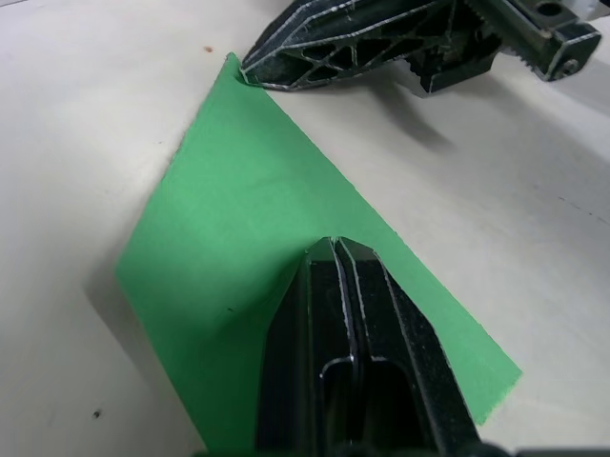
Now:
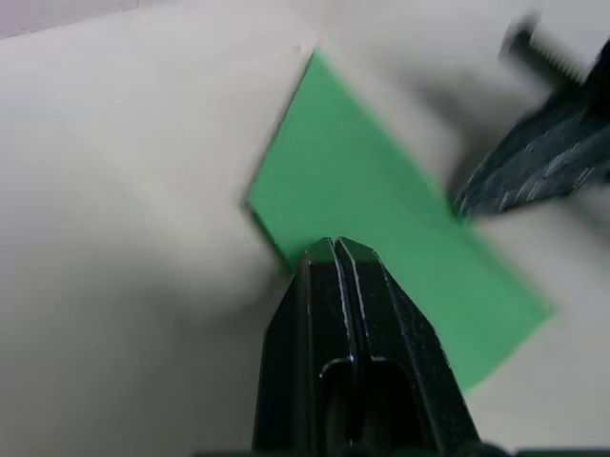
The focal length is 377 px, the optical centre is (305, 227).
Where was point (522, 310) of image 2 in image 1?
[479, 358]
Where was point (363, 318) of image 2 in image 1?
on the gripper
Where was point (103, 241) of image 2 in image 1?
out of view
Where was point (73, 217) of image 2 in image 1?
out of view
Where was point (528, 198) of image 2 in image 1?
moved
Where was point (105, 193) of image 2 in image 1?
out of view
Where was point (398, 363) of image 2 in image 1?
on the gripper
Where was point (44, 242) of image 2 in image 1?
out of view
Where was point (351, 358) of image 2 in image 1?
on the gripper
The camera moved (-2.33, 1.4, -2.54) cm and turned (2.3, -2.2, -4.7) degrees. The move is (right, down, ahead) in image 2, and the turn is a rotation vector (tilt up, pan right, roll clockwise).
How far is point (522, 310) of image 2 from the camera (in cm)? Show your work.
Same point in image 1: (479, 358)
Lens distortion: small
Without the rotation = (479, 358) rotated by (-2.3, 2.2, 4.7) degrees = (487, 393)
Disparity in y = 393 - 310 = 83 px
Pixels from centre = 393 - 227 = 166 px
Depth = (focal length · move down - pixels from centre · move ahead) / disparity = (377 · 1.4 - 166 · (-2.54)) / 83 = (527.8 - (-421.64)) / 83 = 949.44 / 83 = 11.4 cm
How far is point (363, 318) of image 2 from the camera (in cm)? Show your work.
Same point in image 1: it moves with the camera, so can't triangulate
Depth ≈ 6.5 cm
